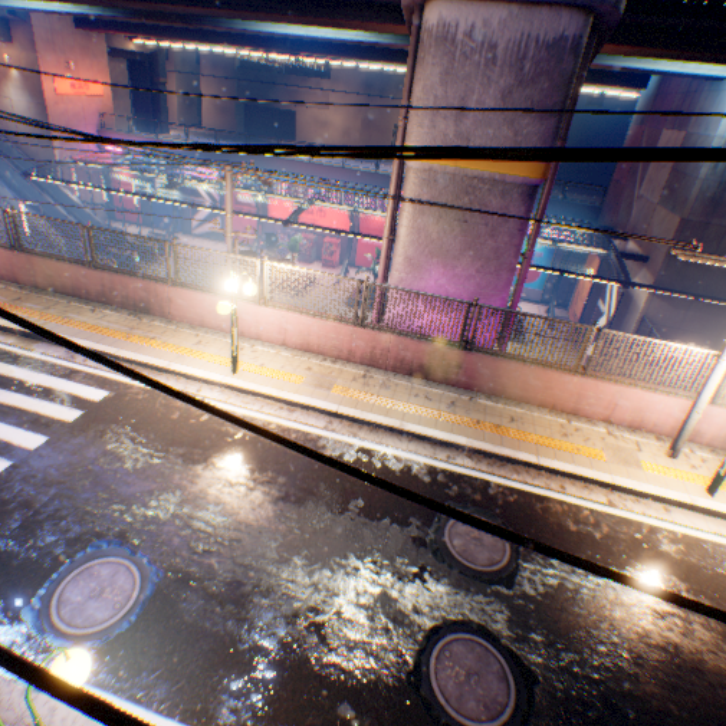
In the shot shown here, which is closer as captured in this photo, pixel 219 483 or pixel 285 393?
pixel 219 483

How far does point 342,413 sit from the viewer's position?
9871 millimetres

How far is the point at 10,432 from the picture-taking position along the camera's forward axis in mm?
8550

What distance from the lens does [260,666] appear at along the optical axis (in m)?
5.86

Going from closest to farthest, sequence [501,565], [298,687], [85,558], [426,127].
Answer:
[298,687] < [85,558] < [501,565] < [426,127]

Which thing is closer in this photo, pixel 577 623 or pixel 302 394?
pixel 577 623

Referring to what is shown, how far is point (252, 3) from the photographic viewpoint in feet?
42.9

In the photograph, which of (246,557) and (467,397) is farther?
(467,397)

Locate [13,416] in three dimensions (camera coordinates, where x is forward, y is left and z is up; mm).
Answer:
(8909, 6775, -997)

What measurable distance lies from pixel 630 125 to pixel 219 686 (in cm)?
3216

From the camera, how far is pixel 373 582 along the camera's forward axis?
695cm

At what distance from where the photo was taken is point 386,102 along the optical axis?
46.9 metres

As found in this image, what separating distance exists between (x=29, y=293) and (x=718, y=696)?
1655 centimetres

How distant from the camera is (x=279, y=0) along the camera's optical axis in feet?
42.2

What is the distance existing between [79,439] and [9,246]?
7666mm

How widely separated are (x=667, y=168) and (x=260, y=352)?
779 inches

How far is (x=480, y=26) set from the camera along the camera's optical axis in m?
8.77

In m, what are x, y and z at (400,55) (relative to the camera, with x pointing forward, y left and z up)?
(26.65, -2.28, 18.82)

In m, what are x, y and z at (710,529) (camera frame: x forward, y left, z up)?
(8.60, -6.21, -2.93)

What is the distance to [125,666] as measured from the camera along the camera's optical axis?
5680 millimetres

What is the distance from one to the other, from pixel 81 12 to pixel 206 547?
24.7 meters

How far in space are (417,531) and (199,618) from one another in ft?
11.3

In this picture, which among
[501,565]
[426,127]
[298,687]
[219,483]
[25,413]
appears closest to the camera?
[298,687]
